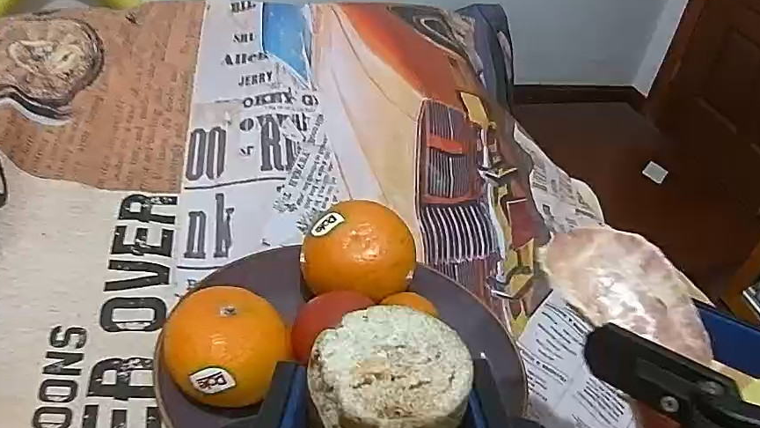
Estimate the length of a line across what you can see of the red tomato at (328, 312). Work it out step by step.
Real span: about 4.2 cm
Opposite edges: (291, 344), (354, 291)
Span in the image = sqrt((354 - 291)^2 + (344 - 291)^2) = 82 px
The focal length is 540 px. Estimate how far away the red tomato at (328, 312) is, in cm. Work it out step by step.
Depth = focal length * real span / span in the image = 540 * 4.2 / 82 = 27.7 cm
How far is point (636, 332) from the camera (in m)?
0.16
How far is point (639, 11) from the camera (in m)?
1.83
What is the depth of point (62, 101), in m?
0.38
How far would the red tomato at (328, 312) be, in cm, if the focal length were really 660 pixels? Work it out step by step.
Depth = focal length * real span / span in the image = 660 * 4.2 / 82 = 33.8 cm
